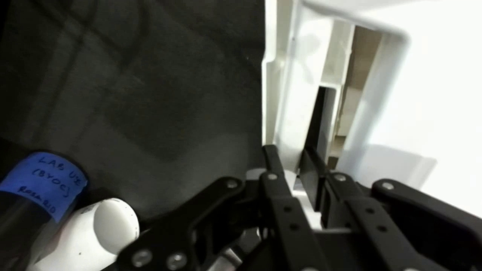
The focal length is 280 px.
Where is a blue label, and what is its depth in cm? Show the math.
Pixel: (49, 181)
Endpoints: (33, 201), (58, 155)
Apparent size = sqrt((58 - 33)^2 + (201 - 155)^2) = 52 px
Physical size ≈ 4.6 cm
Distance = focal length * physical size / apparent size = 280 * 4.6 / 52 = 24.8 cm
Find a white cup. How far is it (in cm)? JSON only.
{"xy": [113, 226], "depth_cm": 25.5}
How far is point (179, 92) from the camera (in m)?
0.209
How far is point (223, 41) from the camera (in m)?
0.184
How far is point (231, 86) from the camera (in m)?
0.202
